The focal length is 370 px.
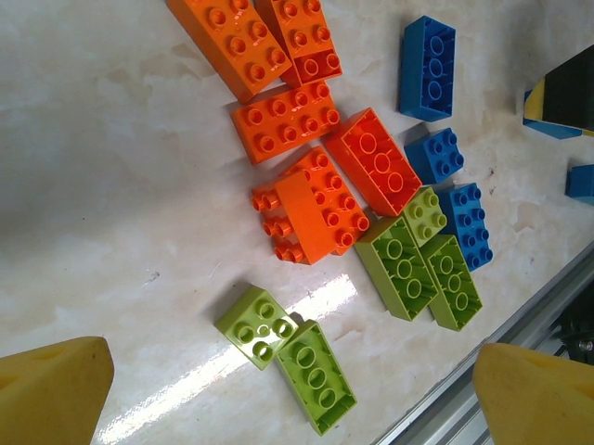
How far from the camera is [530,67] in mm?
339

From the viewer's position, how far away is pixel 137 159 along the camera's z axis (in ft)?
0.607

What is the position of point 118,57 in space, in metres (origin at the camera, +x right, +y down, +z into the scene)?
(-0.086, -0.084, 0.180)

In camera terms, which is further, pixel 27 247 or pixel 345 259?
pixel 345 259

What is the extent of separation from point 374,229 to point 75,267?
170 millimetres

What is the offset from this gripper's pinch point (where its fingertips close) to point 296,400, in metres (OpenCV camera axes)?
(0.003, 0.075, 0.133)

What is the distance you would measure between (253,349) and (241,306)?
2.3 cm

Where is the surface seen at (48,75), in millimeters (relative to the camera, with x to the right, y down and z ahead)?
(-112, -70, 167)

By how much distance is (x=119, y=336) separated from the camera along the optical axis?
0.594 ft

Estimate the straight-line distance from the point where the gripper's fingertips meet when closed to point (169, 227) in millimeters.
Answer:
122

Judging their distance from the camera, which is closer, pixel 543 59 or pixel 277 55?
pixel 277 55

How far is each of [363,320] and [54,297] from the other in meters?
0.183

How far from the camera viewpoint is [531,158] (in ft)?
1.118

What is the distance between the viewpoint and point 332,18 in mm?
239

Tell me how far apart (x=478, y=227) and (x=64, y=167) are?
0.890 feet

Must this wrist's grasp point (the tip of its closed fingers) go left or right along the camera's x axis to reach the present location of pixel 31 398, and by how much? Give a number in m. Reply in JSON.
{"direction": "left", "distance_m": 0.049}

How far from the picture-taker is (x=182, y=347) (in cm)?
19.5

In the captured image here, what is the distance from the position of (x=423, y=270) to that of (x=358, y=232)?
53mm

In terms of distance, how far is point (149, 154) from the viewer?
188 mm

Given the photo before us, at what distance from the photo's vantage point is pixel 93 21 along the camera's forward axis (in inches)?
6.90

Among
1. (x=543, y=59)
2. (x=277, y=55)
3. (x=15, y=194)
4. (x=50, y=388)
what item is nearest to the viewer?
(x=50, y=388)

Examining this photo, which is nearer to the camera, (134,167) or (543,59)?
(134,167)

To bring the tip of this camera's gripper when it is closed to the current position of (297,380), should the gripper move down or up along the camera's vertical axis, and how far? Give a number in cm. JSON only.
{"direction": "down", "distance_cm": 5.9}

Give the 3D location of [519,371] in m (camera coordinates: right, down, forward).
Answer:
(0.049, 0.031, 0.077)

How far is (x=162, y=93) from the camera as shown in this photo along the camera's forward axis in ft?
0.624

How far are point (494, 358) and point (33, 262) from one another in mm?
184

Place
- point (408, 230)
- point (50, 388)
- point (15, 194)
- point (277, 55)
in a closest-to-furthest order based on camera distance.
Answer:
point (50, 388) < point (15, 194) < point (277, 55) < point (408, 230)
